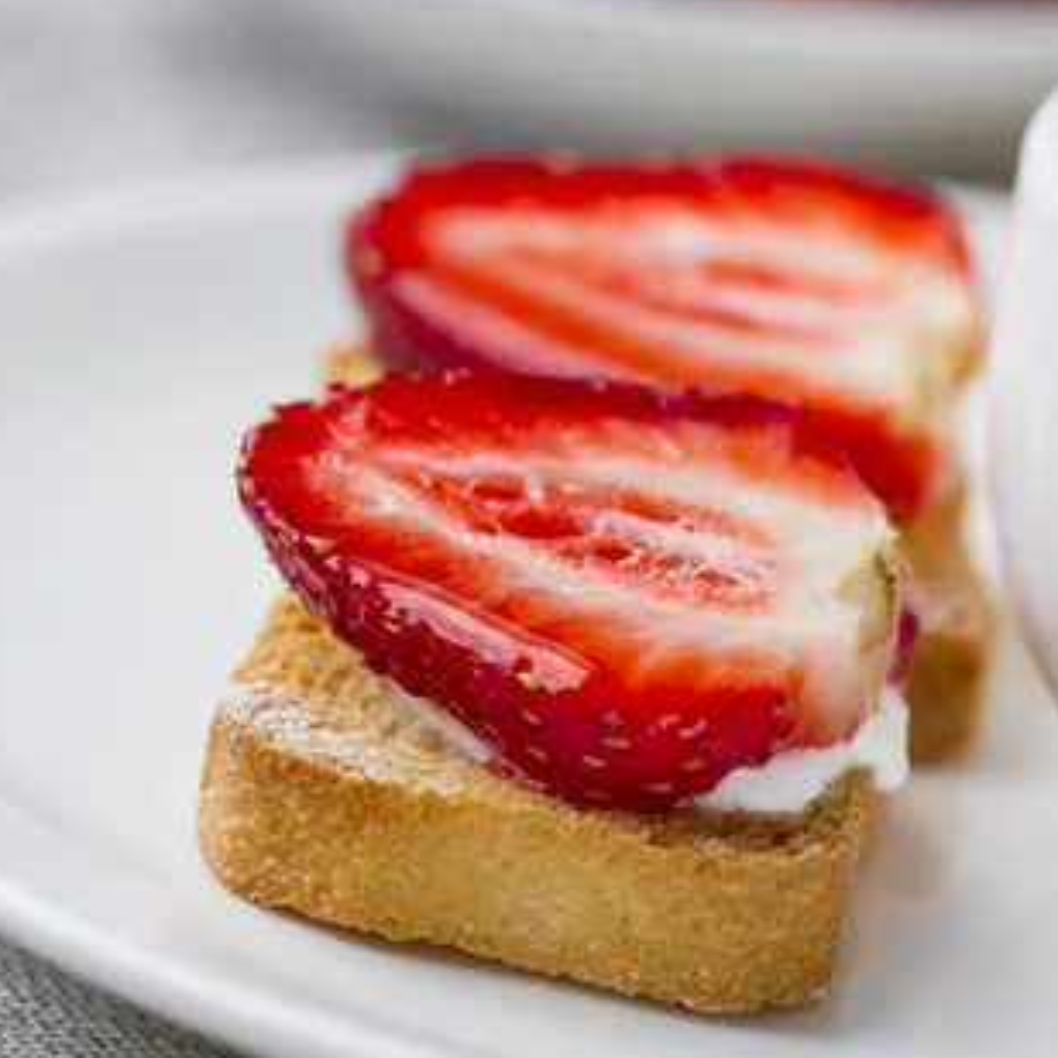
**Question:** How wide is the strawberry half at (589, 568), for grasping purposes?
**Answer:** 0.024 m.

**Question:** Can you estimate how long the strawberry half at (589, 568) is?
A. 0.014 m
B. 0.042 m
C. 0.024 m
D. 0.008 m
**Answer:** B

**Question:** what is distance of the toast slice at (506, 846) to the camera
A. 0.132 m
B. 0.254 m
**Answer:** B

